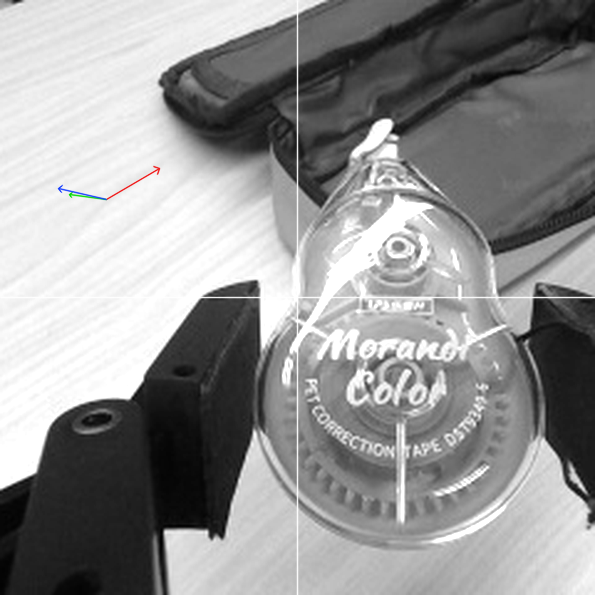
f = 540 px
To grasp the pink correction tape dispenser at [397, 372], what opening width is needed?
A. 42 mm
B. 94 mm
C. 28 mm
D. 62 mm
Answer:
A
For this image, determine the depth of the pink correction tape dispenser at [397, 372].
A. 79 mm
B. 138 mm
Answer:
A
